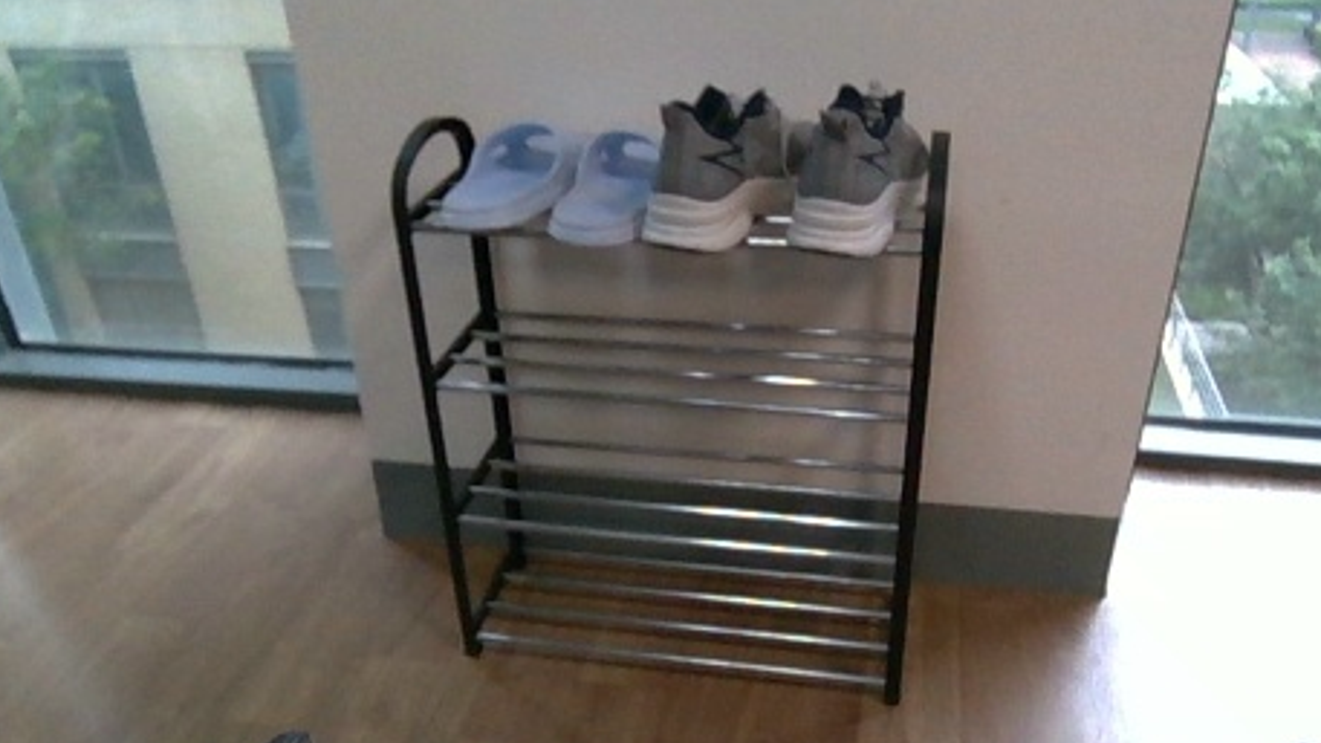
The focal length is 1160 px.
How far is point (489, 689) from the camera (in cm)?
127.4
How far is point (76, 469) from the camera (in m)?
1.705
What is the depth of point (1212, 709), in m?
1.226
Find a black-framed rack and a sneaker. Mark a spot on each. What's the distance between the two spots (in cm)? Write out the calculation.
Black-framed rack: pixel (744, 591), depth ≈ 140.5 cm
Sneaker: pixel (724, 157), depth ≈ 97.4 cm
Difference in the image plane ≈ 39.6 cm
Depth difference = 140.5 − 97.4 = 43.1 cm
Distance = √(difference in the image plane² + depth difference²) = √(39.6² + 43.1²) = 58.5 cm
